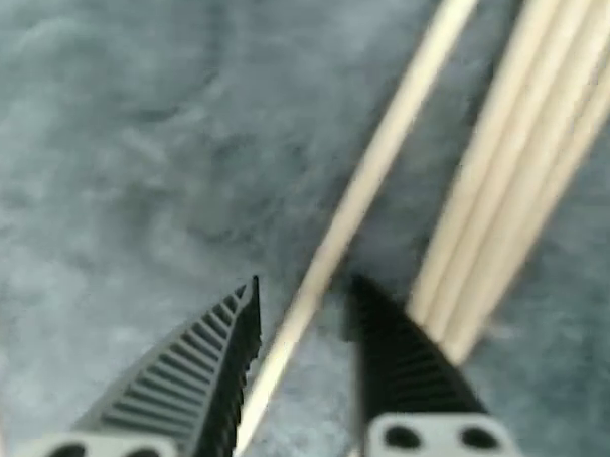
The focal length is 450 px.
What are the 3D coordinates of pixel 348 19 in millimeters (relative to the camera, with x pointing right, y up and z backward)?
(10, 47, -103)

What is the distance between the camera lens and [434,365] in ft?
0.30

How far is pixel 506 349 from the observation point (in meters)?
0.12

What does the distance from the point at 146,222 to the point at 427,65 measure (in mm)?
85

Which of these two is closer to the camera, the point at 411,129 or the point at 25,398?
the point at 411,129

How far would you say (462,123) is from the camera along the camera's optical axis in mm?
107

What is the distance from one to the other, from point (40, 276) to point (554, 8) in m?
0.15

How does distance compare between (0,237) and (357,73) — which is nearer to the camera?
(357,73)

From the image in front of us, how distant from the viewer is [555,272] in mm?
114

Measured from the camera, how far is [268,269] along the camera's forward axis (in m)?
0.13

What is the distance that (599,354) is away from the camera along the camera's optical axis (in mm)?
119

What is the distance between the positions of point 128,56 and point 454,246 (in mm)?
95

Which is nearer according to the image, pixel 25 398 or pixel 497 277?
pixel 497 277

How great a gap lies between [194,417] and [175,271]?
0.06 metres

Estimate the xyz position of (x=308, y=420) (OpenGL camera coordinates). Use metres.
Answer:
(0.001, -0.060, -0.142)

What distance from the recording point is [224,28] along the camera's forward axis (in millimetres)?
108

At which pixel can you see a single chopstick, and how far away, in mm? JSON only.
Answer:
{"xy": [380, 159], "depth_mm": 112}

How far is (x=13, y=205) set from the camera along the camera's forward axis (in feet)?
0.44
